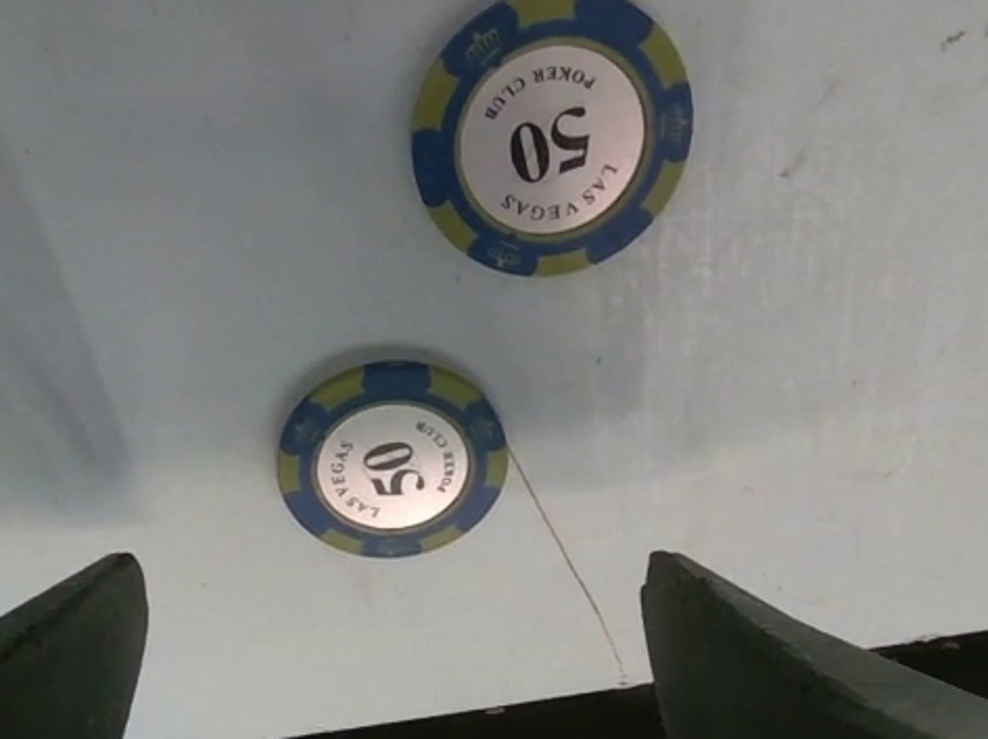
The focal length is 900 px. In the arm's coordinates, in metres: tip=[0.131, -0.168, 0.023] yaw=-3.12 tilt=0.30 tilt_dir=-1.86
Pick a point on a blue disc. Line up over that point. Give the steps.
Blue disc: pixel (393, 443)
Spot straight below the gripper: (384, 517)
Offset right in the picture ≈ 0.001 m
Offset up in the picture ≈ 0.016 m
Picture right, in the arm's axes = (cos(yaw), sin(yaw)) = (cos(-3.12), sin(-3.12)) = (-1.000, -0.022)
Picture up, in the arm's axes = (-sin(yaw), cos(yaw)) = (0.022, -1.000)
Move = offset right * picture right + offset up * picture up = 0.001 * (-1.000, -0.022) + 0.016 * (0.022, -1.000) = (-0.001, -0.016) m
New position = tip + move = (0.131, -0.168) + (-0.001, -0.016) = (0.130, -0.184) m
Length of the move = sqrt((-0.001)^2 + (-0.016)^2) = 0.016 m
Lined up already (within 0.02 m)? 0.016 < 0.02, so yes
